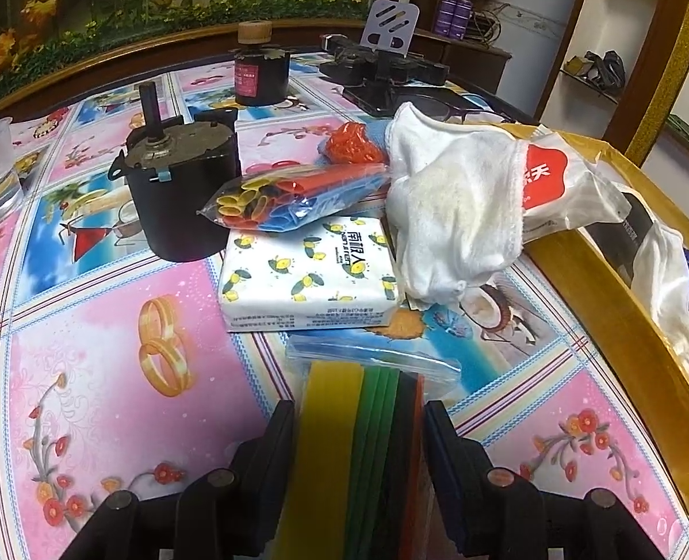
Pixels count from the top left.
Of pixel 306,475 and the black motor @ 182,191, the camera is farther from the black motor @ 182,191.
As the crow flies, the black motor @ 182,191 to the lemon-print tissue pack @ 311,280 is seven centimetres.
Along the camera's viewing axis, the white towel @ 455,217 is fourteen centimetres out.
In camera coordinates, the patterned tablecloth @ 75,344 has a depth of fourteen centimetres.
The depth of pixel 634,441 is twelve centimetres.
